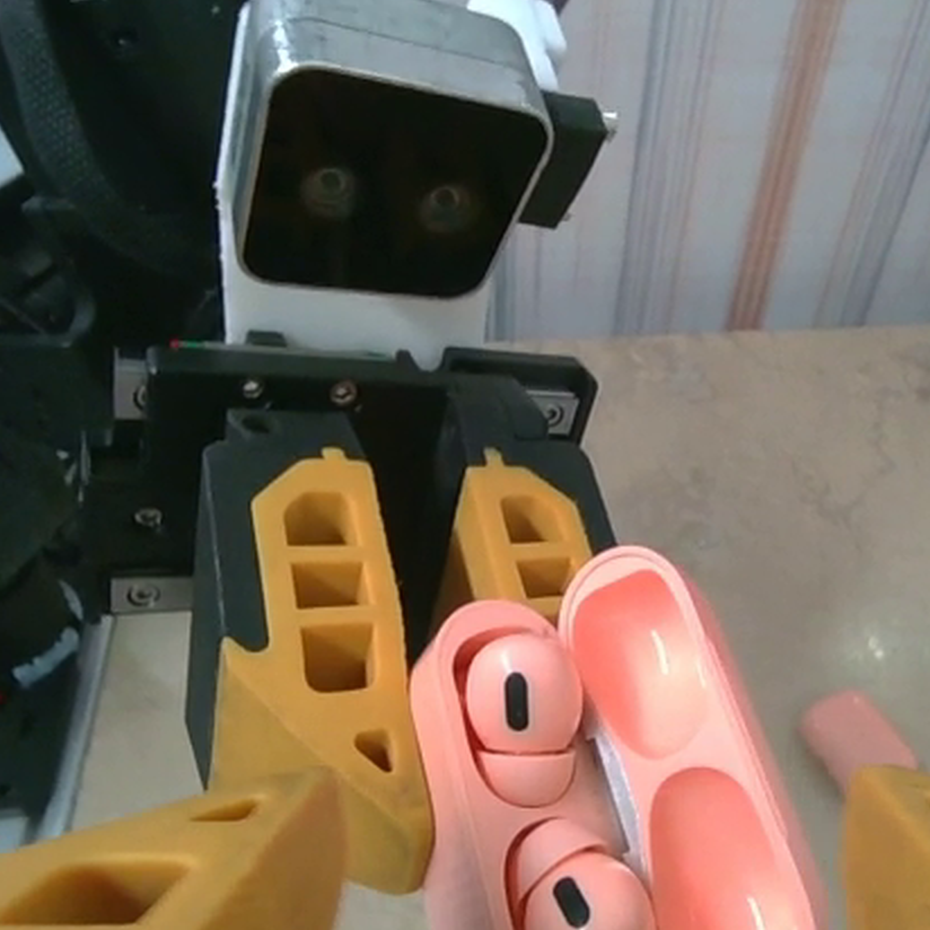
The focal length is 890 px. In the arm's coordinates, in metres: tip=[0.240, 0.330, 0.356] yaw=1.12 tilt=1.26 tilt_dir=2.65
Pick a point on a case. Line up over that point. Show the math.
Case: pixel (463, 854)
Spot straight below the gripper: (580, 863)
Offset right in the picture ≈ -0.014 m
Offset up in the picture ≈ 0.003 m
Picture right, in the arm's axes = (cos(yaw), sin(yaw)) = (cos(1.12), sin(1.12)) = (0.436, 0.900)
Picture up, in the arm's axes = (-sin(yaw), cos(yaw)) = (-0.900, 0.436)
Move = offset right × picture right + offset up × picture up = -0.014 × (0.436, 0.900) + 0.003 × (-0.900, 0.436) = (-0.009, -0.011) m
Goal = tip + move = (0.240, 0.330) + (-0.009, -0.011) = (0.231, 0.319) m
Distance to move = √((-0.009)² + (-0.011)²) = 0.014 m
Lined up already (within 0.02 m)? 0.014 < 0.02, so yes
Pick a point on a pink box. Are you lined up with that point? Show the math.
Pink box: pixel (858, 737)
Spot straight below the gripper: (580, 863)
Offset right in the picture ≈ 0.175 m
Offset up in the picture ≈ 0.197 m
Picture right, in the arm's axes = (cos(yaw), sin(yaw)) = (cos(1.12), sin(1.12)) = (0.436, 0.900)
Picture up, in the arm's axes = (-sin(yaw), cos(yaw)) = (-0.900, 0.436)
Move = offset right × picture right + offset up × picture up = 0.175 × (0.436, 0.900) + 0.197 × (-0.900, 0.436) = (-0.101, 0.243) m
Goal = tip + move = (0.240, 0.330) + (-0.101, 0.243) = (0.139, 0.573) m
Distance to move = √((-0.101)² + 0.243²) = 0.263 m
Lined up (within 0.02 m)? 0.263 ≥ 0.02, so no
